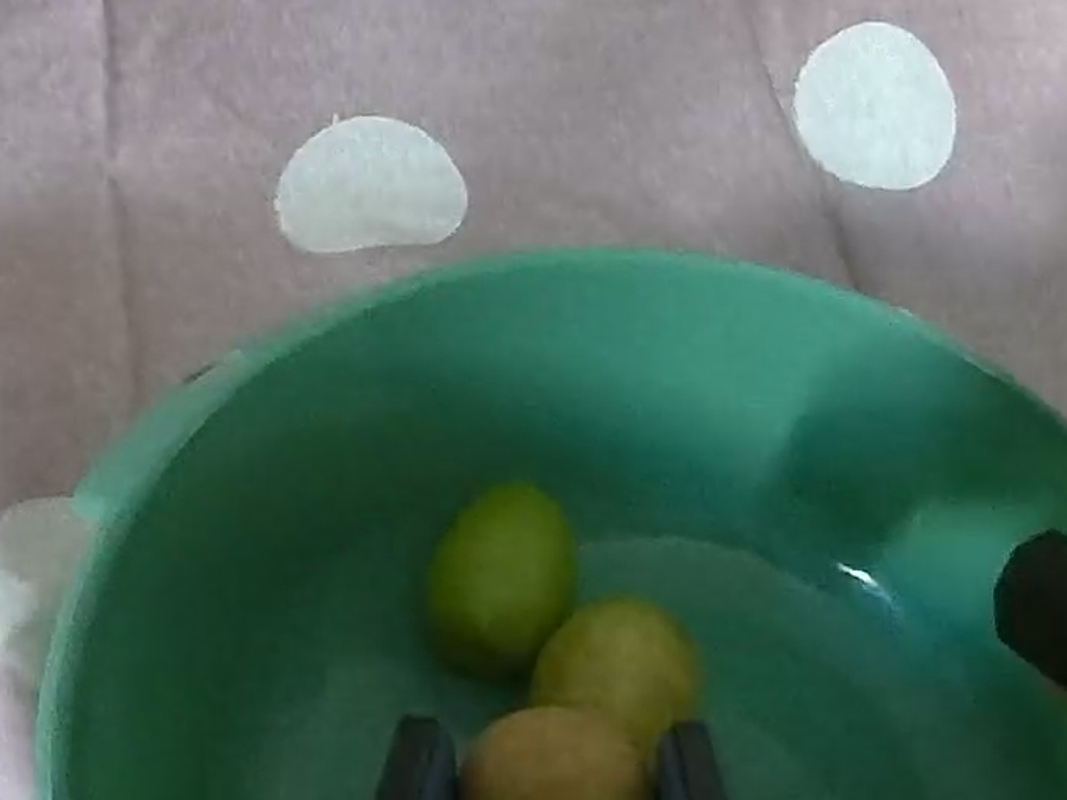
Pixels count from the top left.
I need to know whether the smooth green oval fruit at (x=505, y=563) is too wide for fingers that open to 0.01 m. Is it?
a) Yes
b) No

a

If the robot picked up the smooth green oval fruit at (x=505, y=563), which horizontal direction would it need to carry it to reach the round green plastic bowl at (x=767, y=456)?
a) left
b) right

b

